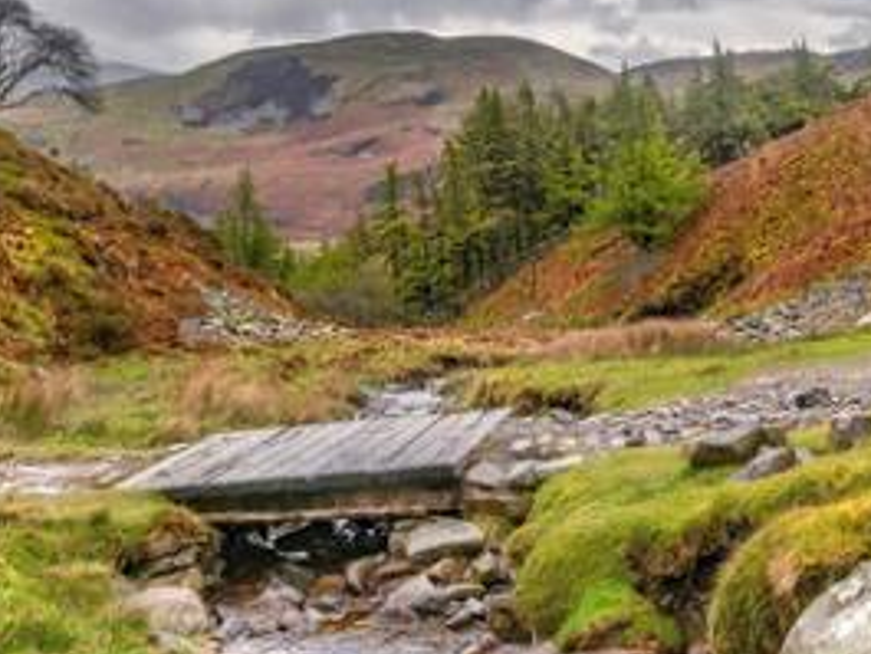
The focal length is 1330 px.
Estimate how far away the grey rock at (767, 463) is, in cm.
600.4
